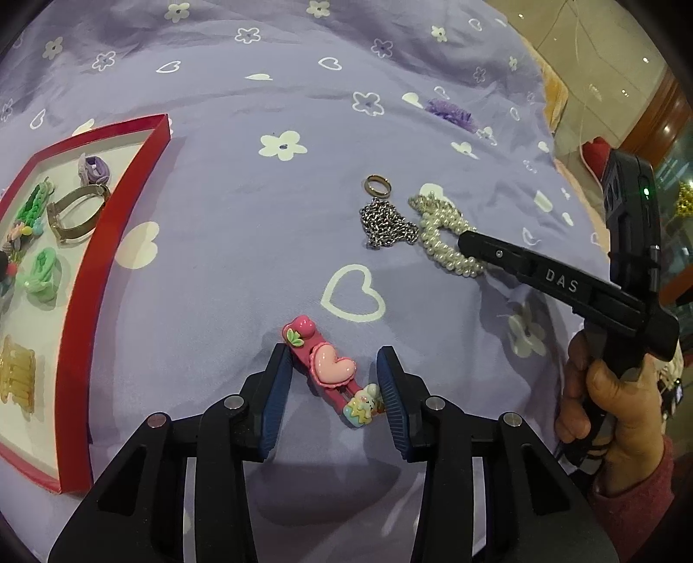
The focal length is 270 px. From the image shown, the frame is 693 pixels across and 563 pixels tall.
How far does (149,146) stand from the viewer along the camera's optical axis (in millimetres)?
153

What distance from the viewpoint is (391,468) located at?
10.1cm

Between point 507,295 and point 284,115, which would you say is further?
point 284,115

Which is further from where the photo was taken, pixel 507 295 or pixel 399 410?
pixel 507 295

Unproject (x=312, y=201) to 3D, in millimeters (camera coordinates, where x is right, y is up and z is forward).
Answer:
(-15, 60, 185)

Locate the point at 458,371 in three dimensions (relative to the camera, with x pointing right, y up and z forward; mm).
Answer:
(71, -49, 136)

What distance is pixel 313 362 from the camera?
113 millimetres

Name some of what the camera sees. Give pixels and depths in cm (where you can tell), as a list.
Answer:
- pink heart hair clip [330,368]: 11.0 cm
- tiled floor [598,56]
- red tray [108,260]: 12.0 cm

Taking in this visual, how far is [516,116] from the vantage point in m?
0.46

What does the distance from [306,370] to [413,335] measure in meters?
0.06

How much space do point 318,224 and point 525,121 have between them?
708mm

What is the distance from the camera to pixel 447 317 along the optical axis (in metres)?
0.16

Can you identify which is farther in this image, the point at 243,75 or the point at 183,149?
the point at 243,75

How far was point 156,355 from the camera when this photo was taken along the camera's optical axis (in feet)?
0.36

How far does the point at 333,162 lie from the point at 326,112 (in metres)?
0.09

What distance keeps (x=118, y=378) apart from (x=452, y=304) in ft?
0.66

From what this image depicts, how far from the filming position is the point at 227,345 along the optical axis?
12.1cm

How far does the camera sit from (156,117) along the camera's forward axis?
170 mm
